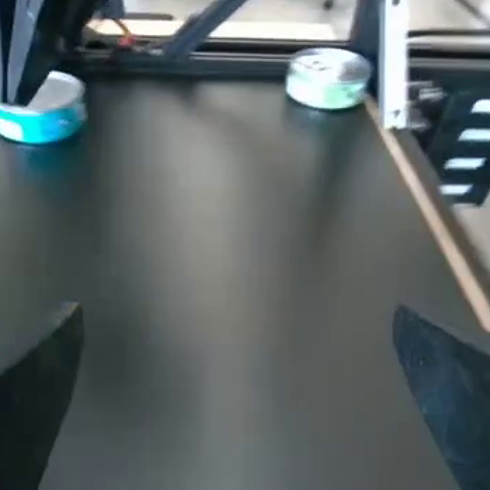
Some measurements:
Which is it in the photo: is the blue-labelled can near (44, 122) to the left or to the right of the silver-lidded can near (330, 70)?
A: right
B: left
B
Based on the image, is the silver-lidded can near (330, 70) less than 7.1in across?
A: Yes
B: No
A
